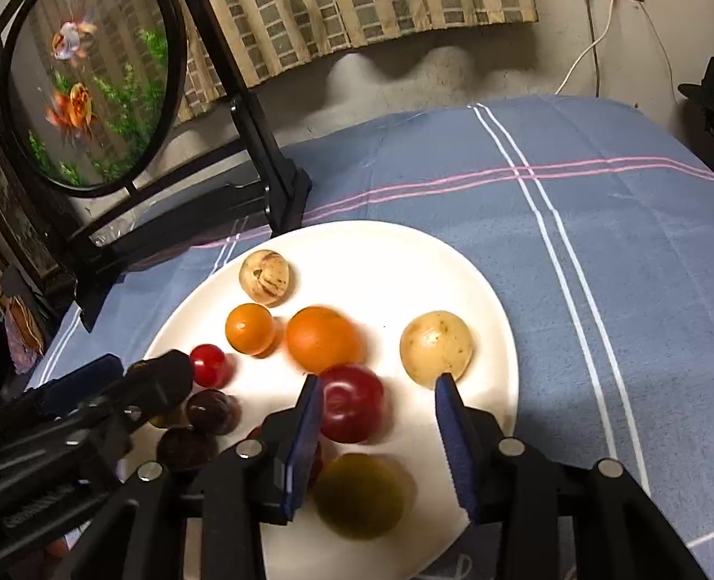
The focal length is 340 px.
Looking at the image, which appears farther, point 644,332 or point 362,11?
point 362,11

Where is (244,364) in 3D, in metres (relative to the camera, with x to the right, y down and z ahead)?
(-0.080, 0.052, 0.228)

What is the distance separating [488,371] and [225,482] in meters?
0.127

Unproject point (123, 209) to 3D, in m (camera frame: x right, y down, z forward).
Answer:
(-0.280, -0.097, 0.330)

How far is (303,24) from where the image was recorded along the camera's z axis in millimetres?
628

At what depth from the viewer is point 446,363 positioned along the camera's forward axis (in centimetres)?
15.2

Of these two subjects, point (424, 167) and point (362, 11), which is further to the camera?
point (362, 11)

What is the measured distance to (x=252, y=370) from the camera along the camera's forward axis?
0.730 ft

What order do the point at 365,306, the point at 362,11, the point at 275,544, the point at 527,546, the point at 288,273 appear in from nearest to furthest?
the point at 527,546, the point at 275,544, the point at 365,306, the point at 288,273, the point at 362,11

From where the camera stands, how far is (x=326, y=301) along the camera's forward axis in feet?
0.785

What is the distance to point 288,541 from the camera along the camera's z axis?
0.445ft

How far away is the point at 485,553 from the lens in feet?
0.354

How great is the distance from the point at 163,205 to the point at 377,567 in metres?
0.638

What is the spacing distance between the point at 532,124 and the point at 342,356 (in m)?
0.316

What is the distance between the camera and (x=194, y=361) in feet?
0.679

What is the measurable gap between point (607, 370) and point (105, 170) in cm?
48.2

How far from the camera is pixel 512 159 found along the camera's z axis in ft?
0.882

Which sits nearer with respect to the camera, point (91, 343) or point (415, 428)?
point (415, 428)

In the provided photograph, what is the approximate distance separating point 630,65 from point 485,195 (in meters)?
0.907

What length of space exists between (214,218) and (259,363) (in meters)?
0.199

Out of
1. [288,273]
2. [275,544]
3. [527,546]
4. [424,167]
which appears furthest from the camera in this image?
[424,167]

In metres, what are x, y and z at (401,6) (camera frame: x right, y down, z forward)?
(0.088, -0.653, 0.581)

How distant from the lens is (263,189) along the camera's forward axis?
324 mm
